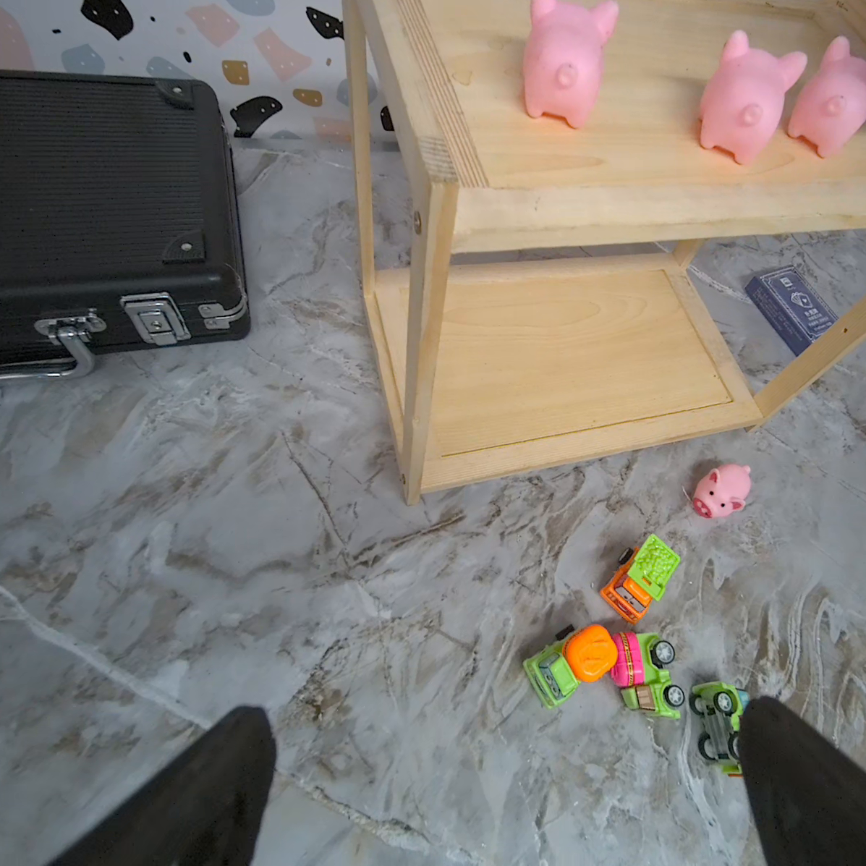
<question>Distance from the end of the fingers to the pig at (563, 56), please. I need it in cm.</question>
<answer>I'd put it at 19.7 centimetres.</answer>
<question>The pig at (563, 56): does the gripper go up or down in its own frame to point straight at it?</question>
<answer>It's up.</answer>
